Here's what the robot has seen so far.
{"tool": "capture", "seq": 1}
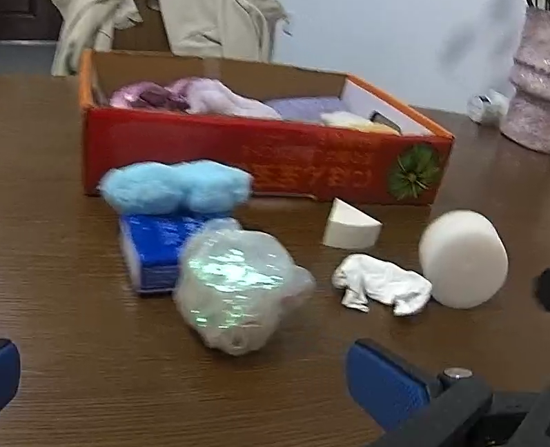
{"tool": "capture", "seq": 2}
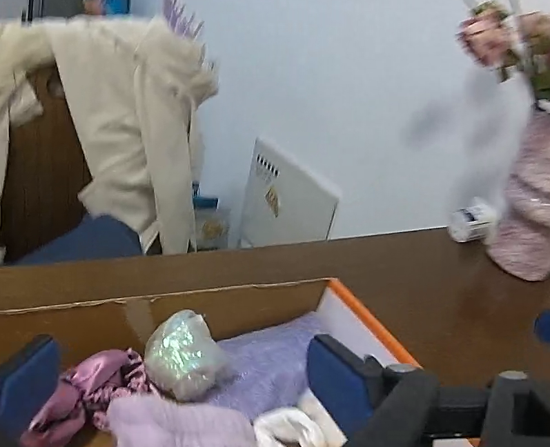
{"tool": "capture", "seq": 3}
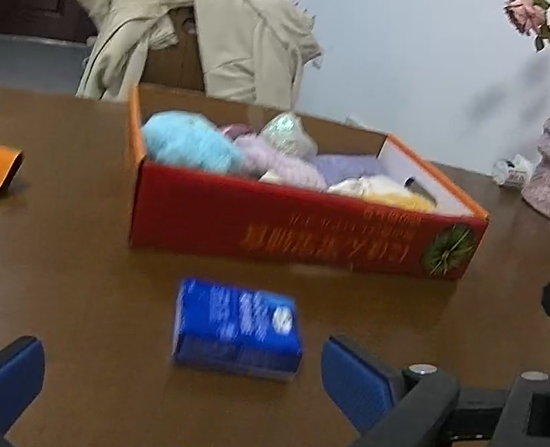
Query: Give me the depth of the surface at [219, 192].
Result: 36.2 centimeters.
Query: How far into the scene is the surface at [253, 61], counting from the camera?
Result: 118.0 centimeters.
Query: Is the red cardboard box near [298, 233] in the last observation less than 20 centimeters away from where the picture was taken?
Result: No.
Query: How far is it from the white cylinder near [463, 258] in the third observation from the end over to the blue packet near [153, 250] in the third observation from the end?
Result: 18.9 centimeters.
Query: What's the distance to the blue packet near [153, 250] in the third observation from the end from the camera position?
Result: 27.5 centimeters.
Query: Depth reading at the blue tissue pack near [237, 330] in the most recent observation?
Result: 28.4 centimeters.
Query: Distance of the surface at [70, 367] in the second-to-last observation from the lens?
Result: 36.5 centimeters.
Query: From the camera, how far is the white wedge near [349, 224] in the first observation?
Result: 36.5 centimeters.
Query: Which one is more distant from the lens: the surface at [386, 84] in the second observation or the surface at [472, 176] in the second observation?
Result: The surface at [386, 84] in the second observation.
